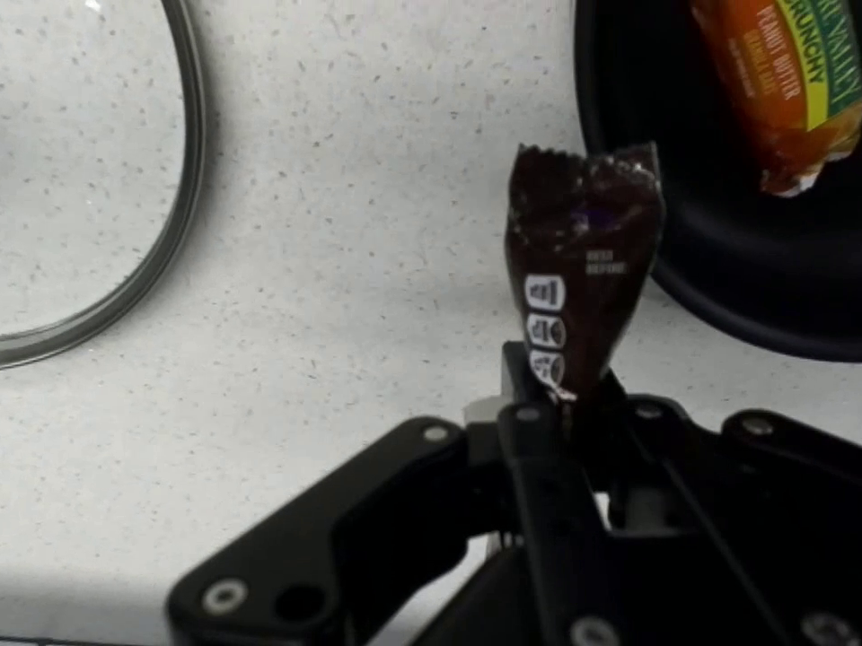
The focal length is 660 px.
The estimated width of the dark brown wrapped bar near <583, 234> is 0.028 metres.
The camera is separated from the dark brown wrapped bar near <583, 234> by 0.126 metres.
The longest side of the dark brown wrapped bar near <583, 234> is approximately 0.050 metres.
